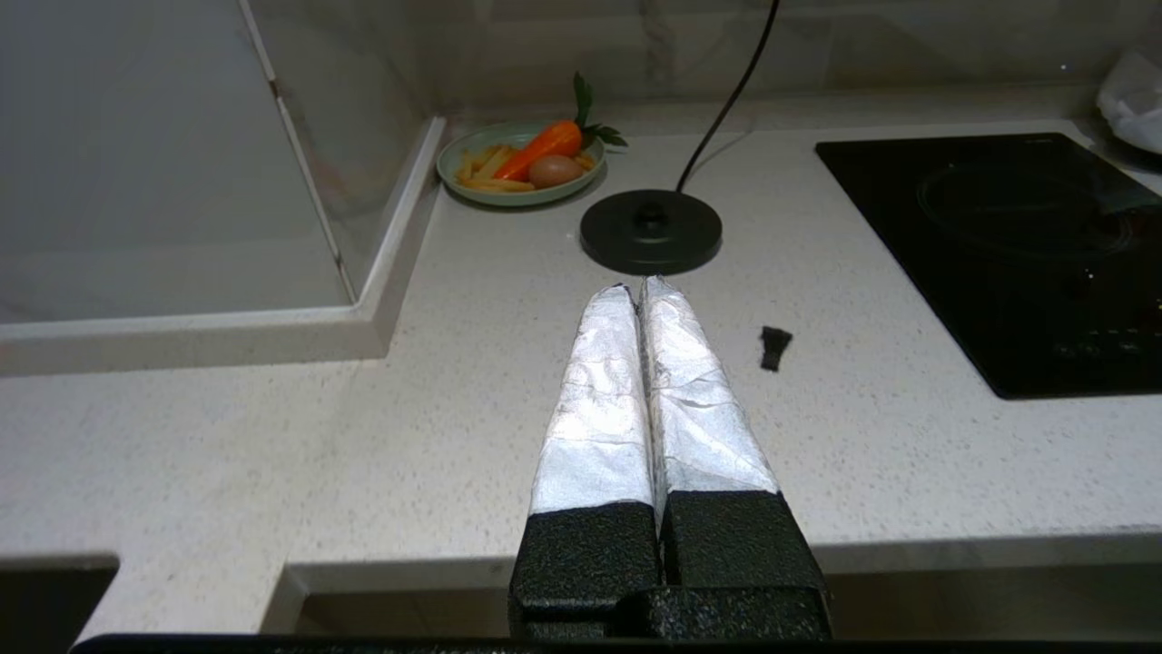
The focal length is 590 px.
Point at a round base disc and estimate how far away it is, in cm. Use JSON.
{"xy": [651, 230], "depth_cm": 58.7}
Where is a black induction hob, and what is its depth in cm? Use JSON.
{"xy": [1019, 228], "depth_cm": 57.2}
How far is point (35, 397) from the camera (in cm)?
47.2
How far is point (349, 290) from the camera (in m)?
0.458
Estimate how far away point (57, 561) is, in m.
0.365
